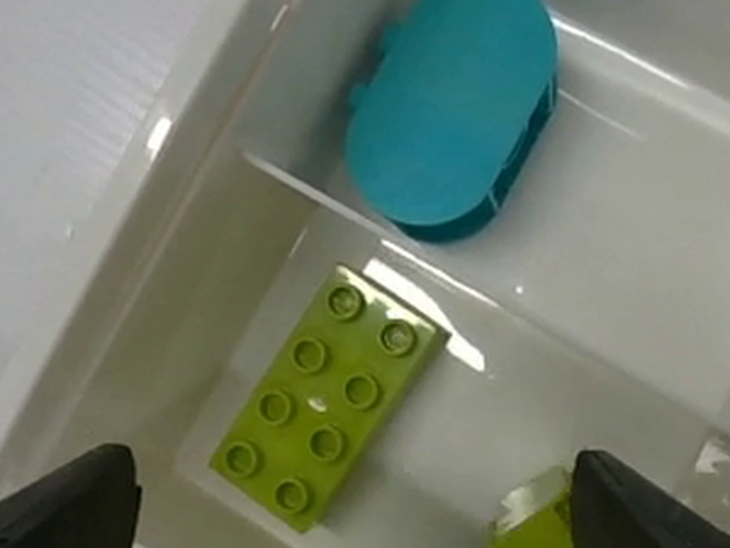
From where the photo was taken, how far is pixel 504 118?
227 mm

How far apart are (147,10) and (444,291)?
0.120 meters

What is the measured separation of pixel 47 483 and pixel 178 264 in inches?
3.48

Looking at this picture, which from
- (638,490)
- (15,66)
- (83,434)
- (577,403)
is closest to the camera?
(638,490)

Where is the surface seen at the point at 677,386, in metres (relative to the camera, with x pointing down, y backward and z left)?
(0.030, -0.249, -0.083)

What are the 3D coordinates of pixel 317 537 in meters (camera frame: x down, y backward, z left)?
(0.073, -0.262, 0.013)

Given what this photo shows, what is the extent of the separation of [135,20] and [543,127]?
0.404 ft

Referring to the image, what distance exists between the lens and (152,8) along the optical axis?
0.936ft

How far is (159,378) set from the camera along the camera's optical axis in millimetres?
228

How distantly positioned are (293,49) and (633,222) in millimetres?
104

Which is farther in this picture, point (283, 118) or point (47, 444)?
point (283, 118)

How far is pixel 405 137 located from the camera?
0.231m

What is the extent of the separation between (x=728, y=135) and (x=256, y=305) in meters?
0.135

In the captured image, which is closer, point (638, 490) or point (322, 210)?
point (638, 490)

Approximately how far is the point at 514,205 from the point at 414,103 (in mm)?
46

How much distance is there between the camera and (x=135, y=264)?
7.60 inches

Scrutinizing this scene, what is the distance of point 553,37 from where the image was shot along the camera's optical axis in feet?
0.746

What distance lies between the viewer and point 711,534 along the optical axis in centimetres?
10.3

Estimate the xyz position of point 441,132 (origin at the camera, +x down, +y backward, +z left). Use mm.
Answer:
(-33, -229, -18)

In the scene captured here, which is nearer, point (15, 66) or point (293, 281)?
point (293, 281)

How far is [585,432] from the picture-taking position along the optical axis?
25.2 cm

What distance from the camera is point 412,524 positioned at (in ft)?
0.847

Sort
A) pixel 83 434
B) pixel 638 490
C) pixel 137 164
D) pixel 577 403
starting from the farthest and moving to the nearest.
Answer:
1. pixel 577 403
2. pixel 83 434
3. pixel 137 164
4. pixel 638 490
